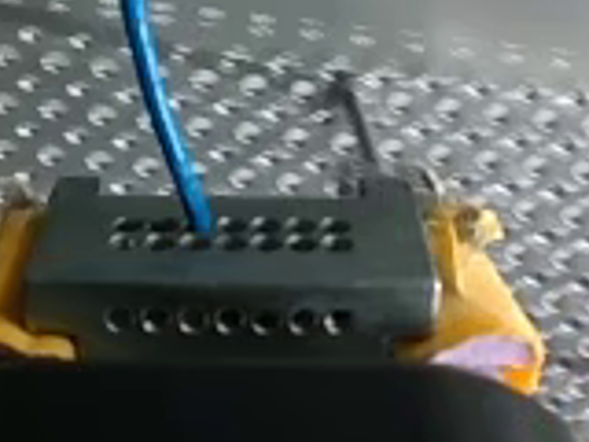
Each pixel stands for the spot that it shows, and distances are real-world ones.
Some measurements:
The distance of the point at x=79, y=86 from the point at x=336, y=130 is about 11.2 cm.
Looking through the camera, the point at x=565, y=414 is about 53.7 cm away.
The point at x=5, y=12 is at a depth of 45.1 cm.
The distance between the lens and the point at x=79, y=86 is 46.6 cm.
In camera coordinates, the point at x=336, y=130 has a depth of 47.6 cm.
